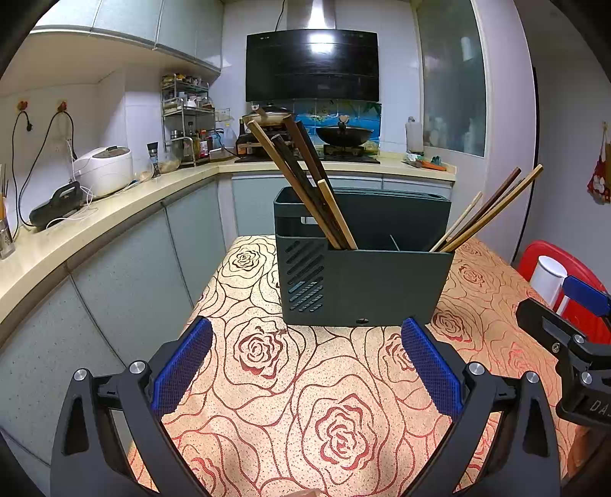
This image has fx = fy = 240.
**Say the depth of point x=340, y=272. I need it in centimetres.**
About 25.8 cm

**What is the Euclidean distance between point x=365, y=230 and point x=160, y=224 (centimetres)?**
About 69.7 cm

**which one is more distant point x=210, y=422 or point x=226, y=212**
Point x=226, y=212

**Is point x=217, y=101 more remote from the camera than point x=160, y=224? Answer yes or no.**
Yes

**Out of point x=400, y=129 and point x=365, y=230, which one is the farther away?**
Point x=400, y=129

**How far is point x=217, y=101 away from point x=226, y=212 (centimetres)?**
About 91.7 cm

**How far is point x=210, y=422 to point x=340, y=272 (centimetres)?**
About 21.3 cm

